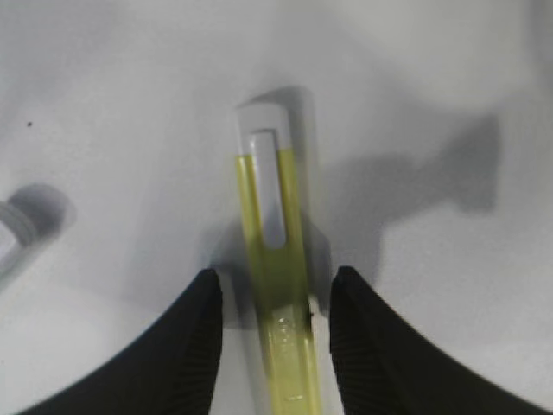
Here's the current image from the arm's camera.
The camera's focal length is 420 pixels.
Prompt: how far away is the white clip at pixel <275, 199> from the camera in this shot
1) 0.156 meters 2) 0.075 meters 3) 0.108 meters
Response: 3) 0.108 meters

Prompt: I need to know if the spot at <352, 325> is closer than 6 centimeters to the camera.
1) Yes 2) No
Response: 2) No

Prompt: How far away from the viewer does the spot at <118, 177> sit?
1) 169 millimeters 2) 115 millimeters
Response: 2) 115 millimeters

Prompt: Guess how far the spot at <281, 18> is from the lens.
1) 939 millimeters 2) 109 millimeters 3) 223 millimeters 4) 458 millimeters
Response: 2) 109 millimeters

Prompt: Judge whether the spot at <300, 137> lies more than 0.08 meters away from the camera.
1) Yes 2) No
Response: 1) Yes

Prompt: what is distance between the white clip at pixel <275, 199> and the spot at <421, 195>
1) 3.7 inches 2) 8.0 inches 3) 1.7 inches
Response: 3) 1.7 inches

